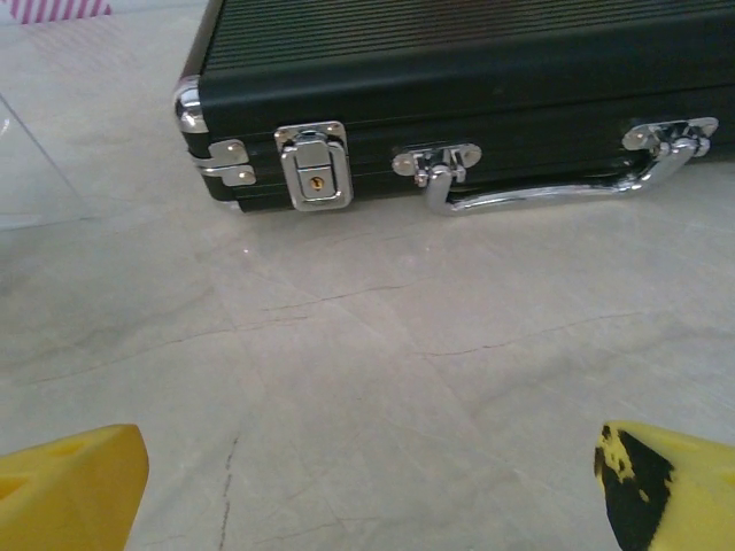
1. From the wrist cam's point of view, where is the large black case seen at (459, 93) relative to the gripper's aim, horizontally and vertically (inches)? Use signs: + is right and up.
[1.4, 2.4]
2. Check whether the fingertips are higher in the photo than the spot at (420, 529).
yes
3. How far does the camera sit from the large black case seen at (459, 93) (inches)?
6.6
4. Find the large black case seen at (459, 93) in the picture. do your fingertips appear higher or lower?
lower
